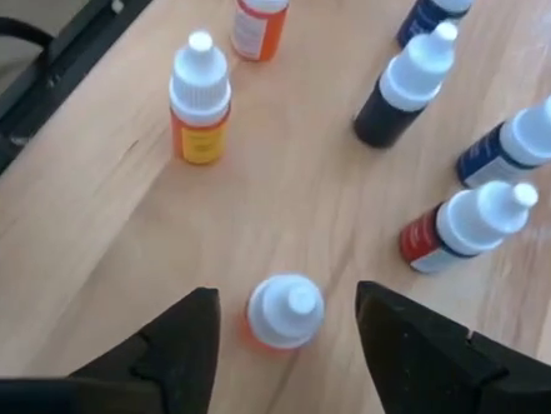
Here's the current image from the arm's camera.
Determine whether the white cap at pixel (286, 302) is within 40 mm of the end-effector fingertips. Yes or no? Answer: Yes
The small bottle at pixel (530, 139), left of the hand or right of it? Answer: right
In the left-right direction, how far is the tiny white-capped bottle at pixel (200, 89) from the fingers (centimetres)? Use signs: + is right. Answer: -2.4
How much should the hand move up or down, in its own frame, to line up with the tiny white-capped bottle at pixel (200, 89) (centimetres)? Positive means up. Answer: 5.2
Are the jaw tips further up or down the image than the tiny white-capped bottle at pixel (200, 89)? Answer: Down
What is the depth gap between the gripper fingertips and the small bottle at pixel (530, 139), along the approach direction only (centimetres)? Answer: 2.8
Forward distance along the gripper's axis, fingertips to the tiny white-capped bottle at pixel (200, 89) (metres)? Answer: 0.019
